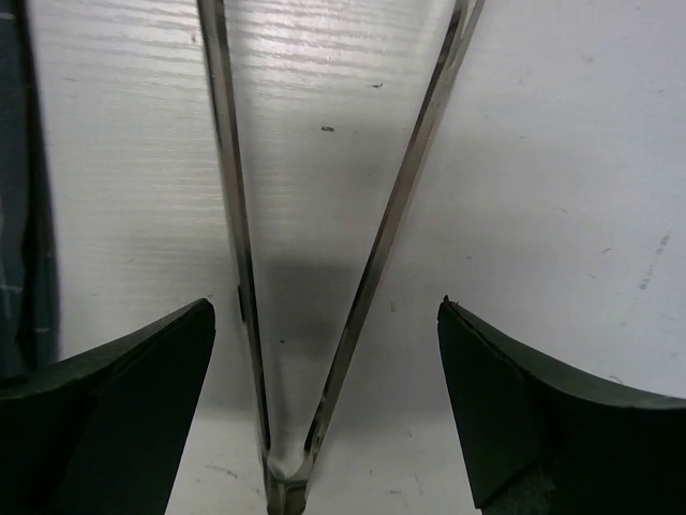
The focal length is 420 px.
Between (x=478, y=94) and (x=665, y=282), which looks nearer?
(x=478, y=94)

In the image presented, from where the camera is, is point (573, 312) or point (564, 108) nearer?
point (564, 108)

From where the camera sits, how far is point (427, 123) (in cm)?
15.2

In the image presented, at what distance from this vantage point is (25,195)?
0.490 ft

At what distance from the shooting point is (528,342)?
7.35 inches

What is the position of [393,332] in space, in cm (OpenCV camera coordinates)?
(2.2, 2.9, 18.0)

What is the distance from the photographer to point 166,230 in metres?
0.159

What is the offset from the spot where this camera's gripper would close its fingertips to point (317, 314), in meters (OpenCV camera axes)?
(-0.004, 0.005, 0.026)

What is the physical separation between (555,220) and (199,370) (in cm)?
14.6

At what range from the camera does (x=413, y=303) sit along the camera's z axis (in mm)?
176

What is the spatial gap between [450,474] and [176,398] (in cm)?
15.3

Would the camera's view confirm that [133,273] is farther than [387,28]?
Yes

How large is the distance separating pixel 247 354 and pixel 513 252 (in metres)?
0.120

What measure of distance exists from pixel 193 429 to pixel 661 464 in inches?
7.22

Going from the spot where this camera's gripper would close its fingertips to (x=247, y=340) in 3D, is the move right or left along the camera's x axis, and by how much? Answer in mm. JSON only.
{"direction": "left", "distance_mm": 34}

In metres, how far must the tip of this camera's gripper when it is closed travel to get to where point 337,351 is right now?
0.039

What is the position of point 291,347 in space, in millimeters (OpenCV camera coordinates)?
(-22, 36, 180)

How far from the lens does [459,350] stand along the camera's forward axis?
0.127 metres

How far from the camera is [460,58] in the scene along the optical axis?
0.146 metres

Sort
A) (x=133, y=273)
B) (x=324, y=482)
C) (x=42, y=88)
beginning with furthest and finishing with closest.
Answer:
(x=324, y=482) → (x=133, y=273) → (x=42, y=88)

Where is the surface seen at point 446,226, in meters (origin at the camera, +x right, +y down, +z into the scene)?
(0.041, -0.015, 0.166)

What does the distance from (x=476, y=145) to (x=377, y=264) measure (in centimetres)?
5.9

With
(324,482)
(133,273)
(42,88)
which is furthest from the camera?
(324,482)

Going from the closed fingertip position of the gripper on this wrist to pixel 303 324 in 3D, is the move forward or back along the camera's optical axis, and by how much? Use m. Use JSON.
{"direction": "forward", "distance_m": 0.027}

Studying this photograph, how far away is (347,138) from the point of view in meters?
0.153

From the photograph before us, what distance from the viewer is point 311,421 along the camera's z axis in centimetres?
19.4

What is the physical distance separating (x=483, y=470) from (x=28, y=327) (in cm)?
17.1
